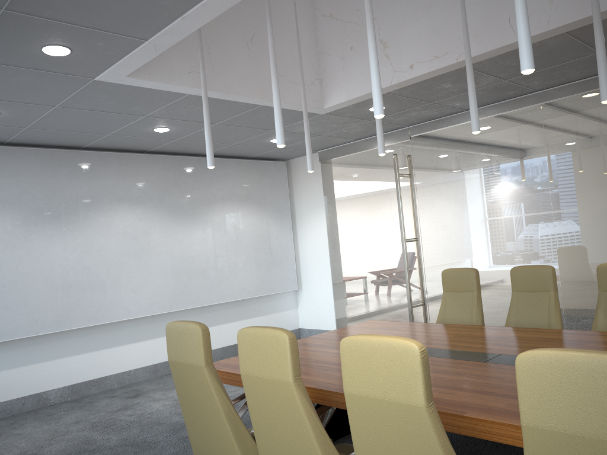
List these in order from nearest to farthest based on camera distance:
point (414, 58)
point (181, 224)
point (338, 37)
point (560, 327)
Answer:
point (560, 327), point (414, 58), point (338, 37), point (181, 224)

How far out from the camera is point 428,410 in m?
2.08

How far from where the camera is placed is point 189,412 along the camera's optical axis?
3513 mm

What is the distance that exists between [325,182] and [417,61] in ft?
13.8

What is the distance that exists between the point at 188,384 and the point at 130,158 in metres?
5.32

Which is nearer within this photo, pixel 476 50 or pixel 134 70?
pixel 134 70

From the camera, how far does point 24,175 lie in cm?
689

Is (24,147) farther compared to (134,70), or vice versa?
(24,147)

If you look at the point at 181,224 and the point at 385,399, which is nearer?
the point at 385,399

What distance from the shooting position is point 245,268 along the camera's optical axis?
30.4ft

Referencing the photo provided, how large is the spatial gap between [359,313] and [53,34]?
6.69m

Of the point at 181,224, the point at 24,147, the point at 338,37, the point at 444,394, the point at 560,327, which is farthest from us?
the point at 181,224

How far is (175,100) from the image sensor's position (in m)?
5.67

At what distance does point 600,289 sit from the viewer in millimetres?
4763

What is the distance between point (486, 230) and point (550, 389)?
235 inches

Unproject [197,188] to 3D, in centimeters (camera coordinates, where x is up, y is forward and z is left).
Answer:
(64, 871, 175)

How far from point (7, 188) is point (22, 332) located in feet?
6.10

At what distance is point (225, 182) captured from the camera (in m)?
9.12

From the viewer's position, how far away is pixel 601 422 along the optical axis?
1608mm

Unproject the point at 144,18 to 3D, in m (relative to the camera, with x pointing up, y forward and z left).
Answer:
(1.46, 3.66, 1.11)

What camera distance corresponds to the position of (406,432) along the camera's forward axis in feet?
7.15

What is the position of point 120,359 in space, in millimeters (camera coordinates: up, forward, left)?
(-1949, 7769, 2702)

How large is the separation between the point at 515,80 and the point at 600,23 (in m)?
2.46
